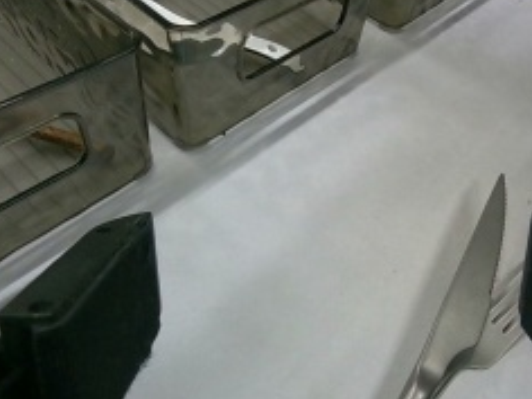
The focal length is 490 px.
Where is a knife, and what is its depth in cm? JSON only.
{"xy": [451, 337], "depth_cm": 20.6}
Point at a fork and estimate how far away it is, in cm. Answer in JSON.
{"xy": [503, 332], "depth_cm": 22.5}
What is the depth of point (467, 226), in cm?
25.9
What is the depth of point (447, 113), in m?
0.310
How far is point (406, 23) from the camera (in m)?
0.360
